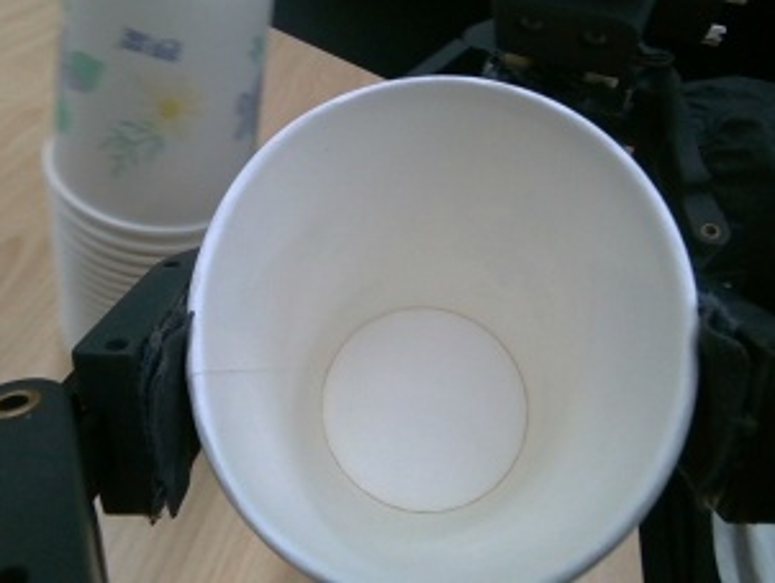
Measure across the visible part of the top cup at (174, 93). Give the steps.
True span ≈ 5.6 cm
Edges: (59, 84), (256, 100)
Apparent span = √((256 - 59)² + (100 - 84)²) = 198 px
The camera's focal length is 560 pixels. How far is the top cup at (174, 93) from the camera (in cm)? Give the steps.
Depth = focal length · true span / apparent span = 560 · 5.6 / 198 = 15.8 cm
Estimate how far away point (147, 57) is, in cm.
14.7
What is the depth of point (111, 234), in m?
0.183
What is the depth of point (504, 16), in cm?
17.7
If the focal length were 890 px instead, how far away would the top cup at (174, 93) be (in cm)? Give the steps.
Depth = focal length · true span / apparent span = 890 · 5.6 / 198 = 25.2 cm
